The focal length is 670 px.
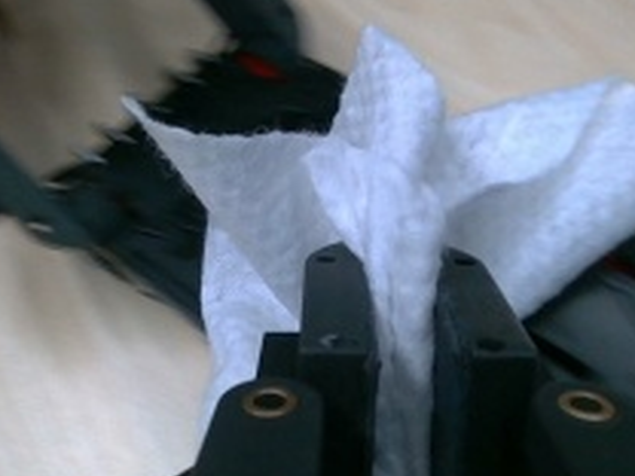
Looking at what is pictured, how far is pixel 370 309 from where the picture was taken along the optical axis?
8.1cm

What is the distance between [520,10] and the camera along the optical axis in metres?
0.206

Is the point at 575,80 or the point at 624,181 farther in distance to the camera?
the point at 575,80

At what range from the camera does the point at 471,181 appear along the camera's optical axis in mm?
99

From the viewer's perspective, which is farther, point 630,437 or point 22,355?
point 22,355

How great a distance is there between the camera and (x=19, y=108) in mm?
210

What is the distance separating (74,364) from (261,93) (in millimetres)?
80

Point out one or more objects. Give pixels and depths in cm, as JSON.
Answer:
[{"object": "white wipe", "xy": [410, 205], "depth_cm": 9.2}]

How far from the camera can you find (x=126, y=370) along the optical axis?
15.7 centimetres

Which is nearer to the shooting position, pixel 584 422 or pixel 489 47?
pixel 584 422

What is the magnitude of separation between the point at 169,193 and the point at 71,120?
2.98 inches

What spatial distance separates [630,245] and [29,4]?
219 millimetres

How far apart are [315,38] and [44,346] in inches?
4.78

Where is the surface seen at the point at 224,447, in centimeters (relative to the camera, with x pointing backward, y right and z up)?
(-6.0, -0.8, -1.9)

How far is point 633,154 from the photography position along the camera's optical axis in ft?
0.324

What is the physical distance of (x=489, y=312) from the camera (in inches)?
3.08

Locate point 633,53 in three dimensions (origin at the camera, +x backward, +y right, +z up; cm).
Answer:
(-19.1, 9.1, 5.3)

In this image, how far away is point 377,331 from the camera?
8.7 cm
